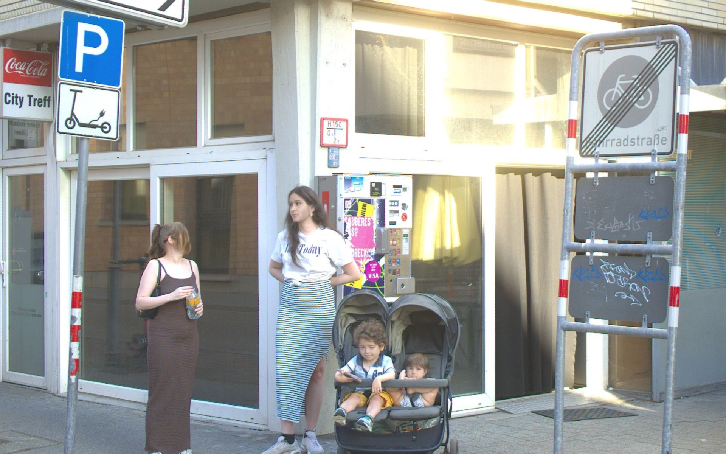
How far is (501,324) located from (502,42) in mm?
2227

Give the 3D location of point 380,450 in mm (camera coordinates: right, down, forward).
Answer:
(115, 1299, 7425)

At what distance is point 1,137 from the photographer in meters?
12.1

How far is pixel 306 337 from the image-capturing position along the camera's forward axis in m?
8.39

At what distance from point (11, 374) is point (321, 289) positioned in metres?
4.90

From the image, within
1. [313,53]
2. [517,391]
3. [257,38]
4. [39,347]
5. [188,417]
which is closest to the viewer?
[188,417]

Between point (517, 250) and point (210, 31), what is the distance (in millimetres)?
3033

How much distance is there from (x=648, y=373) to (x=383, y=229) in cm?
346

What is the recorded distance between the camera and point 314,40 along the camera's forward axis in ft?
29.3

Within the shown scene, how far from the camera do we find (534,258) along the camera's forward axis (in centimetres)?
1083

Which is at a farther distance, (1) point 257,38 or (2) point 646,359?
(2) point 646,359

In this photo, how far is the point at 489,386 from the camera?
10191mm

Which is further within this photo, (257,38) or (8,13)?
(8,13)

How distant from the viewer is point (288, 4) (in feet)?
29.4

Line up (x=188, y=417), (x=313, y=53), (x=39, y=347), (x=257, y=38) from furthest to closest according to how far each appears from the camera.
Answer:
(x=39, y=347), (x=257, y=38), (x=313, y=53), (x=188, y=417)

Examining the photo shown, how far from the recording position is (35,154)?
38.7 ft

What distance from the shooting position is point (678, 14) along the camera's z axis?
434 inches

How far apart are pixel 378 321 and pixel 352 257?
0.55m

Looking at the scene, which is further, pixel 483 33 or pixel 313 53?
pixel 483 33

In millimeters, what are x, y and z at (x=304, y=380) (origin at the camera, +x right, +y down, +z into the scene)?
(-361, 1009, 8354)

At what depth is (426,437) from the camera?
7.39 m

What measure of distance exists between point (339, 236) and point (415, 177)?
1.40m

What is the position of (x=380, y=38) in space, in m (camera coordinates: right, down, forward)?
(0.15, -1.35, 9.54)
